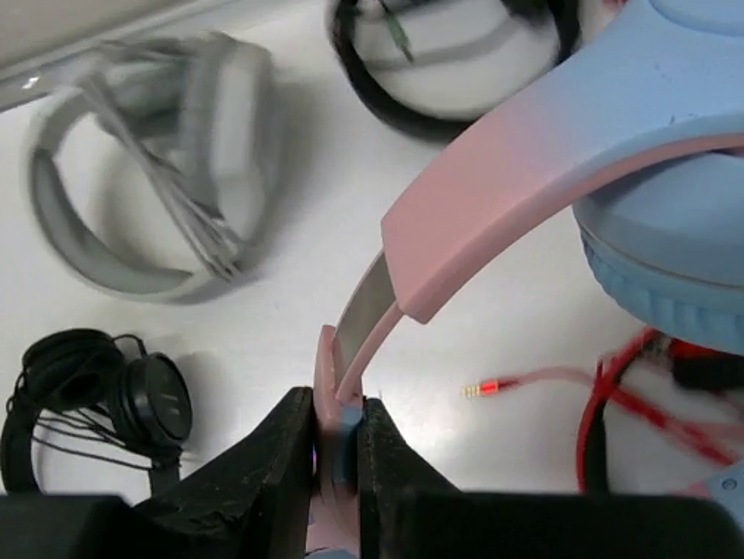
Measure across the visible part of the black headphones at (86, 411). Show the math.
Physical size ≈ 13.9 cm
Edge pixels: (8, 411), (191, 411)
Size in the image = 191 - 8 = 183 px
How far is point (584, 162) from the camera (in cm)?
8.3
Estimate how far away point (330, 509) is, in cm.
13.4
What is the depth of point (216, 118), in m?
0.34
